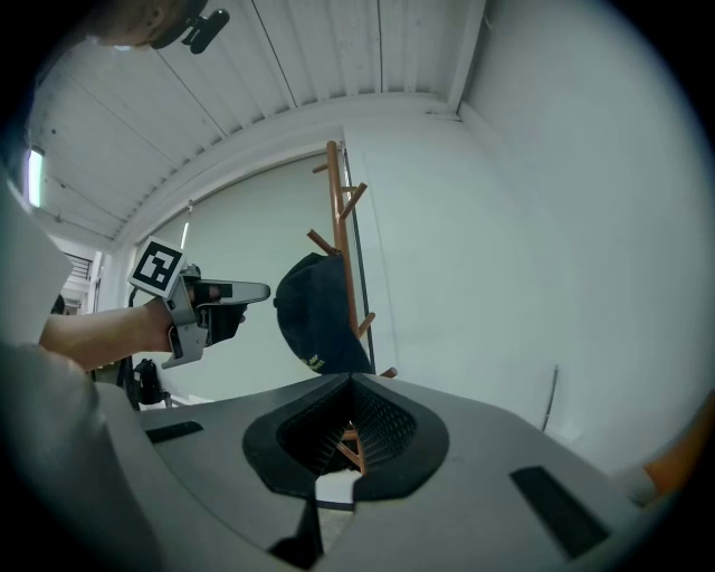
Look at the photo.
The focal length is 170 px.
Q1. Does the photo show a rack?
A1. Yep.

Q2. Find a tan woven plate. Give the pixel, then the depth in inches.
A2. I can't see the tan woven plate here.

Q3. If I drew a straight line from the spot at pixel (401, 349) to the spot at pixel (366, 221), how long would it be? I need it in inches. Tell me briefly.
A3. About 23.0 in, straight-line.

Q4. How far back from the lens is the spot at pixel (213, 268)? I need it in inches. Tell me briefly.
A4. I'd say 40.1 in.

